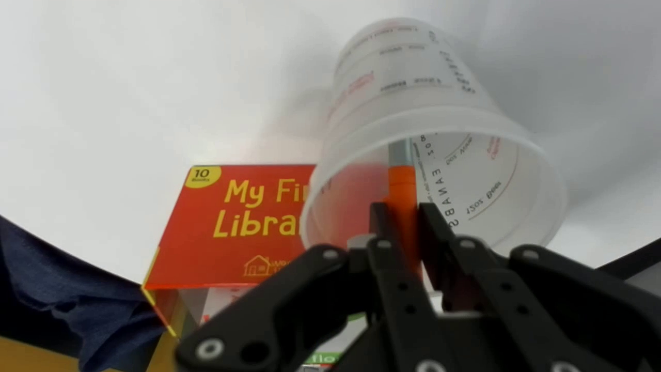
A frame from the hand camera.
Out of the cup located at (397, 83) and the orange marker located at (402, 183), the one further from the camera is the orange marker.
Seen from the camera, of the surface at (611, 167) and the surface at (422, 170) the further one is the surface at (611, 167).
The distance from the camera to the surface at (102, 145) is 25.1 centimeters.
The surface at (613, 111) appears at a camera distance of 23.9 centimeters.
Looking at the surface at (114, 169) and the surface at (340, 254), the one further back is the surface at (114, 169).
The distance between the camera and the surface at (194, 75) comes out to 21.7 centimeters.
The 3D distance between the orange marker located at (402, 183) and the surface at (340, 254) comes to 5.8 centimeters.
